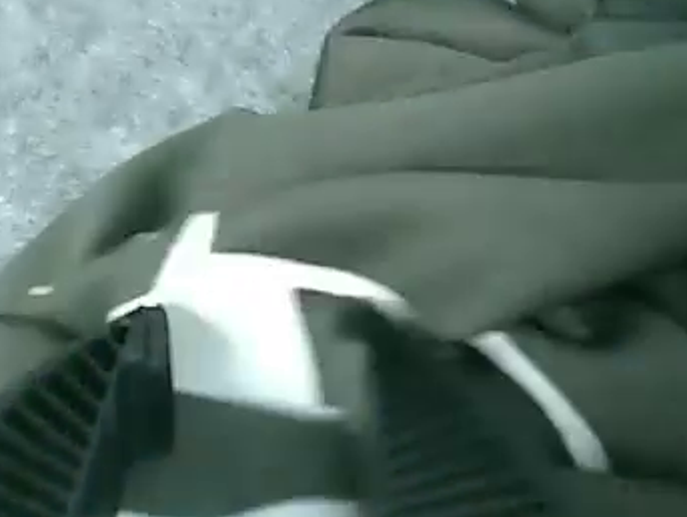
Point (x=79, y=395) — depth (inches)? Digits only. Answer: 4.3
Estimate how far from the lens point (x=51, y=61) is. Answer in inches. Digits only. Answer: 6.9
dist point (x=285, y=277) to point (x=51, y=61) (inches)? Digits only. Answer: 3.2
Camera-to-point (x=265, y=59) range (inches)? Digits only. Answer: 7.0
